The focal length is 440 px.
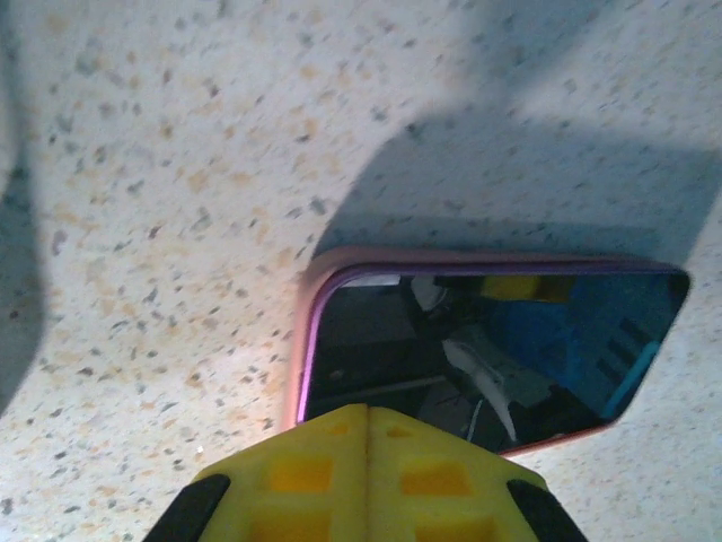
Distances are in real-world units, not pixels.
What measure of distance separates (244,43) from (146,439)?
9.4cm

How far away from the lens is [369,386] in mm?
120

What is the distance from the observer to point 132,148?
8.6 centimetres

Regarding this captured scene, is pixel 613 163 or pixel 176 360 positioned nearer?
pixel 176 360

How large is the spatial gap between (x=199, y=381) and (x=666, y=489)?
281 mm

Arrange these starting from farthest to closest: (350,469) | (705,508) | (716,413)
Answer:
1. (705,508)
2. (716,413)
3. (350,469)

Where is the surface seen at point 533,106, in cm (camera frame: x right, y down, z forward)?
(4.9, -4.7, 12.5)

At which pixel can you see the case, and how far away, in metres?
(305, 339), 0.102 metres

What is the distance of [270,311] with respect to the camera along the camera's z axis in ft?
0.361

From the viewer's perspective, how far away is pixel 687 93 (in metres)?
0.152

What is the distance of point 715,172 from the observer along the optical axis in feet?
0.574

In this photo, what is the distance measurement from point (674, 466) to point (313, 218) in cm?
27.0

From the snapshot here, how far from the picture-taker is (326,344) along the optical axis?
0.354ft

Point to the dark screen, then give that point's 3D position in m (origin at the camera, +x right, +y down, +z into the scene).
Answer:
(484,339), at (0.038, 0.021, 0.135)

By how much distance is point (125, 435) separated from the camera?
0.341ft

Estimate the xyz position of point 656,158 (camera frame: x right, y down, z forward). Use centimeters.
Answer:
(10.6, -4.0, 15.6)

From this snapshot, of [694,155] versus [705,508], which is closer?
[694,155]

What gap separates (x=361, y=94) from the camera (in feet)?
0.337

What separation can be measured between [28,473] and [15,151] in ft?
0.230
